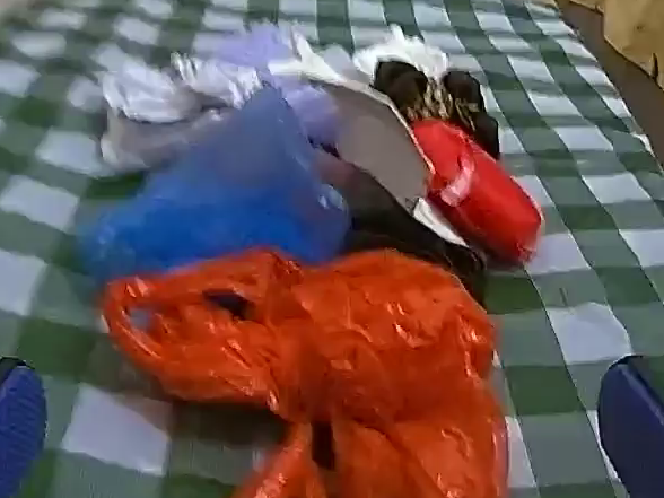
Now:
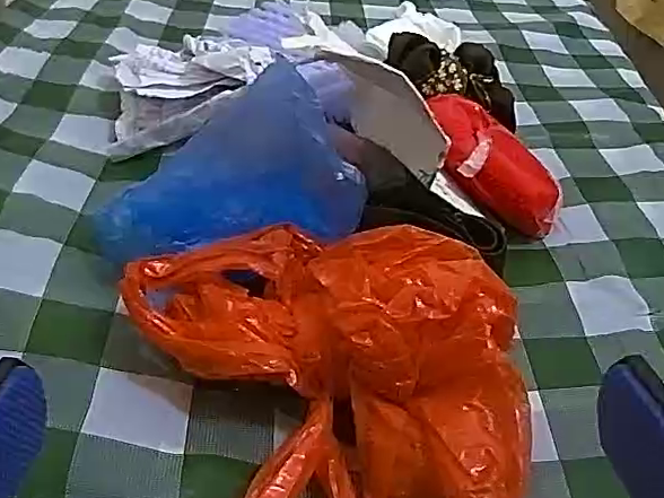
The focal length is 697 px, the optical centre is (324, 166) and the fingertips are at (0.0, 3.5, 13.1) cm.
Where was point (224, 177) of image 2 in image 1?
[209, 199]
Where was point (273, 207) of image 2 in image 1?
[257, 230]
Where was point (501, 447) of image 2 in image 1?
[479, 473]
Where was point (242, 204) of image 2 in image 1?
[226, 227]
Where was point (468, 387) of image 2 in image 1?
[446, 413]
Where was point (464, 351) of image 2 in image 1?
[444, 378]
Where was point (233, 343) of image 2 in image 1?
[213, 365]
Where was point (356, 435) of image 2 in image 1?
[335, 458]
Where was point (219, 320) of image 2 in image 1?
[201, 341]
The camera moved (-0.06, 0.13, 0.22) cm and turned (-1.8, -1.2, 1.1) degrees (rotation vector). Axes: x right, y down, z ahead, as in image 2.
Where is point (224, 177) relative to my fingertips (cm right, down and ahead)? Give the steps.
In image 1: (209, 199)
Lens distortion: small
Corrected for the turn = (209, 199) rotated by (1.8, 1.2, -1.1) degrees = (224, 179)
Shift in y = 179 - 177 = 2 px, too small to triangulate
Depth ≈ 23.8 cm
Right of the camera = (x - centre x) × depth / focal length = (224 - 324) × 23.8 / 697 = -3.4 cm
Down from the camera = (y - centre y) × depth / focal length = (177 - 166) × 23.8 / 697 = 0.4 cm
From the fingertips = (right, down, depth) - fingertips = (-3.4, 0.4, 23.8) - (0.0, 3.5, 13.1) = (-3.4, -3.1, 10.7) cm
Between the fingers? no
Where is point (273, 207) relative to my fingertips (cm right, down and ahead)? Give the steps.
In image 1: (257, 230)
Lens distortion: small
Corrected for the turn = (257, 230) rotated by (1.8, 1.2, -1.1) degrees = (273, 209)
Shift in y = 209 - 207 = 2 px, too small to triangulate
Depth ≈ 24.1 cm
Right of the camera = (x - centre x) × depth / focal length = (273 - 324) × 24.1 / 697 = -1.8 cm
Down from the camera = (y - centre y) × depth / focal length = (207 - 166) × 24.1 / 697 = 1.4 cm
From the fingertips = (right, down, depth) - fingertips = (-1.8, 1.4, 24.1) - (0.0, 3.5, 13.1) = (-1.8, -2.1, 11.0) cm
Between the fingers? no
